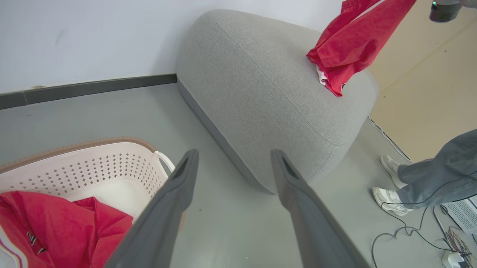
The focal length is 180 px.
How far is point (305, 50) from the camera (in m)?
0.56
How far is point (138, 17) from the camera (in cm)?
44.9
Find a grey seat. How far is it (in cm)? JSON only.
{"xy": [261, 101], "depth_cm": 43.6}
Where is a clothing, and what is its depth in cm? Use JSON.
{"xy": [423, 179], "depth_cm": 83.1}
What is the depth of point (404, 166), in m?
1.07
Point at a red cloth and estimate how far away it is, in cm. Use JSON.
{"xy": [353, 39], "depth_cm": 41.1}
